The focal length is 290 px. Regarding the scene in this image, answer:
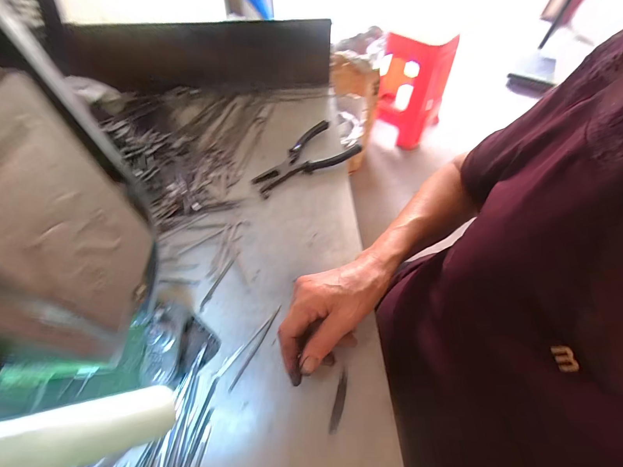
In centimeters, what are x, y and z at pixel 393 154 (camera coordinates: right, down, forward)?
(46.4, -44.7, 163.2)

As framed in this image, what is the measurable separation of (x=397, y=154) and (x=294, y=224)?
1436 mm

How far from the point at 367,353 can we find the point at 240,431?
0.462 feet

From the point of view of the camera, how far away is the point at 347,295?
0.844 ft

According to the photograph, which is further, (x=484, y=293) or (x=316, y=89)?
(x=316, y=89)

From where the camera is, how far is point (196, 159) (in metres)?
0.458

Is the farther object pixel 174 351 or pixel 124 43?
pixel 124 43

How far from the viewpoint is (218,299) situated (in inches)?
13.37

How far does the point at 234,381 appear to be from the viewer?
0.289 meters

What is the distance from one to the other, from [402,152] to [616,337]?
1.646 metres

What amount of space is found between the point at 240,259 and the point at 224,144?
8.70 inches

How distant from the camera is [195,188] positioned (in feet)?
1.379

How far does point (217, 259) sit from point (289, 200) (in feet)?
0.424

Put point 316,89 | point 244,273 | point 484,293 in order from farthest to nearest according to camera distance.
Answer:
point 316,89 > point 244,273 > point 484,293

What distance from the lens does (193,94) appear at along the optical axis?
56.2cm

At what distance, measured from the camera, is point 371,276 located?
27.0 cm

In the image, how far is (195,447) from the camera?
0.259 meters

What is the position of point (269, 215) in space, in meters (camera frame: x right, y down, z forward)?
(-0.059, -0.025, 0.403)

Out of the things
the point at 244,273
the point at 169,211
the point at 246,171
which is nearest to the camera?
the point at 244,273

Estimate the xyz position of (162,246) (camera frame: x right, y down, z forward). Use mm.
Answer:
(-194, 16, 373)

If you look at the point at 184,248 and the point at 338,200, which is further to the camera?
the point at 338,200

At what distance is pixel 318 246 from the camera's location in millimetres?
381

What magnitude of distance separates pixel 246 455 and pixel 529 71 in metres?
2.905
